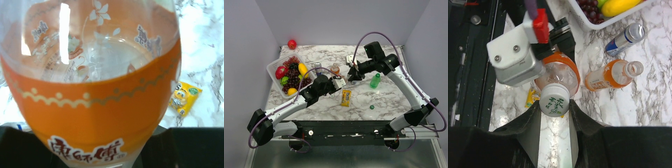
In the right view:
Prompt: Compute the depth of the white cap at pixel (x=554, y=100) in camera coordinates. [centimeters] Round it.
Response: 13 centimetres

Prompt: Please tell me the depth of the spot at (x=604, y=19) as seen from the camera. [centimeters] Round it.
Response: 44 centimetres

Prompt: Which one is more distant from the lens: the spot at (x=641, y=124) or the spot at (x=611, y=11)?
Response: the spot at (x=641, y=124)

Prompt: 28 centimetres — is the spot at (x=483, y=61) closer than that to the camera?
Response: no

Prompt: distance from the spot at (x=583, y=91) to the white cap at pixel (x=554, y=100) (centimeters)? Round it.
Response: 34 centimetres

Prompt: Quick one: depth of the spot at (x=450, y=108) (centimeters)? Round it.
Response: 39 centimetres

